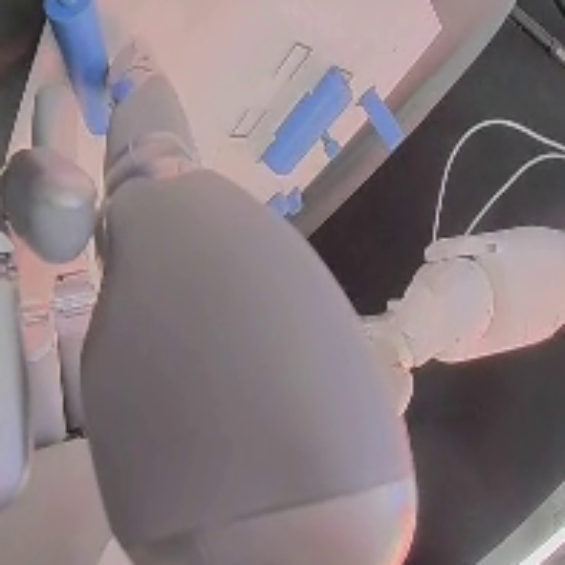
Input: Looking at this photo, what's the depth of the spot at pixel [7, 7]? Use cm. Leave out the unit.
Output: 7.7
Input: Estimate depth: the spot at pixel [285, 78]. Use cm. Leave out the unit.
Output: 19.1
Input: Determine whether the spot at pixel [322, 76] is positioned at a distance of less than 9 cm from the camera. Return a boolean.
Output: False
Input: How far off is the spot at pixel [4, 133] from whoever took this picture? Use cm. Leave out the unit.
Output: 10.9
